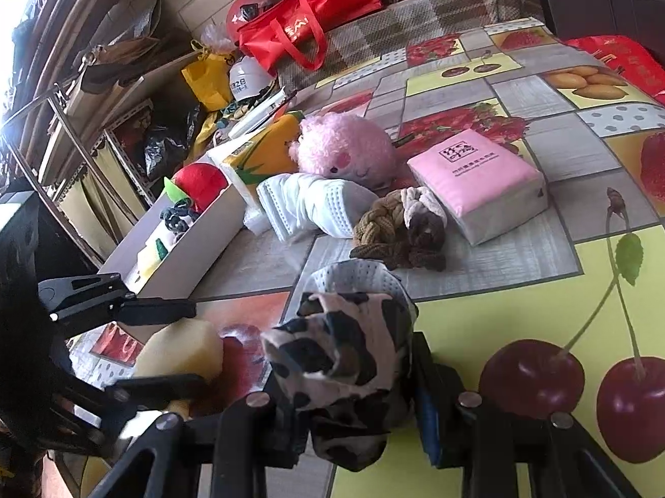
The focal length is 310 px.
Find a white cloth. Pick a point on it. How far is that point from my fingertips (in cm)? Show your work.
Where the fingertips would meet: pixel (365, 345), depth: about 12.9 cm
White cloth: pixel (299, 204), depth: about 20.4 cm
Forward = object depth - fingertip depth = 20.4 - 12.9 = 7.5 cm
Right of the fingertips: about -4.3 cm
Down from the fingertips: about -7.3 cm
Distance = sqrt(forward^2 + right^2 + down^2) = sqrt(7.5^2 + (-4.3)^2 + (-7.3)^2) = 11.3 cm
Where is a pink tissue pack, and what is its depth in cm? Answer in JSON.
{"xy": [486, 185], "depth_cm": 14.1}
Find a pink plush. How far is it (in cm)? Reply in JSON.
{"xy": [344, 146], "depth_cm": 19.2}
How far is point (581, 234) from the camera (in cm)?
12.7
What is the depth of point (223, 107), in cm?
100.0
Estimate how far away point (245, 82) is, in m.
0.90
